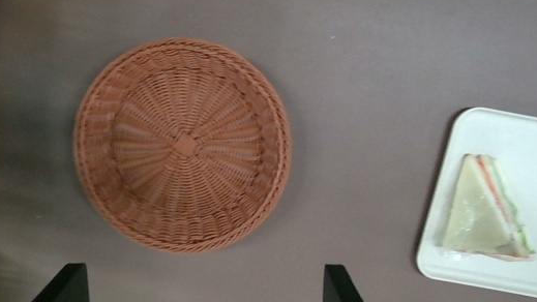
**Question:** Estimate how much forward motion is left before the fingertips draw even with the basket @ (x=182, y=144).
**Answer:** About 41.9 cm.

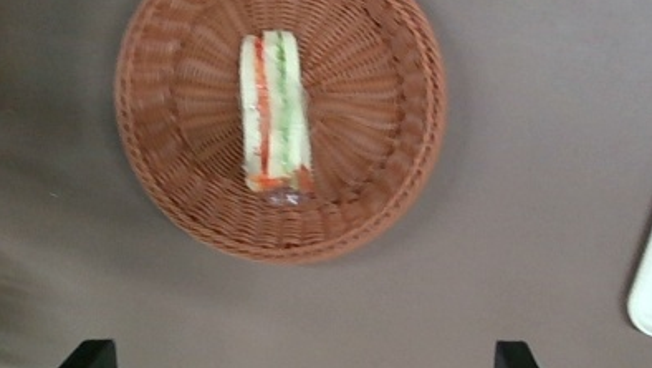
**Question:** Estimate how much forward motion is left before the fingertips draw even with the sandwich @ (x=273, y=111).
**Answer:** About 37.5 cm.

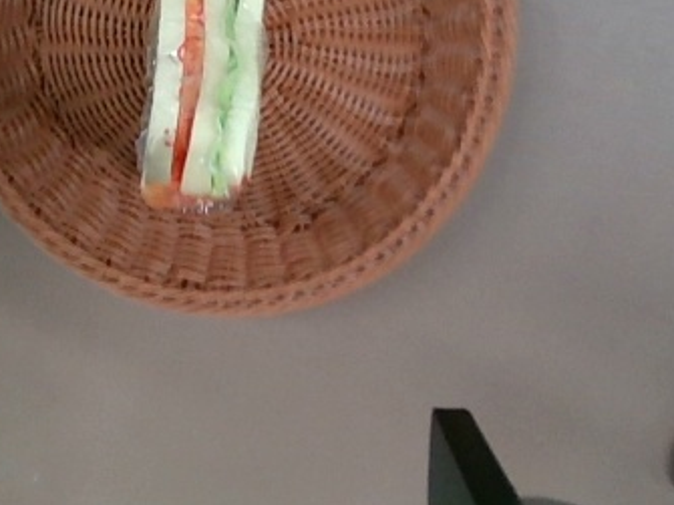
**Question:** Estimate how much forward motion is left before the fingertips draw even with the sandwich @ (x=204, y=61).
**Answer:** About 21.1 cm.

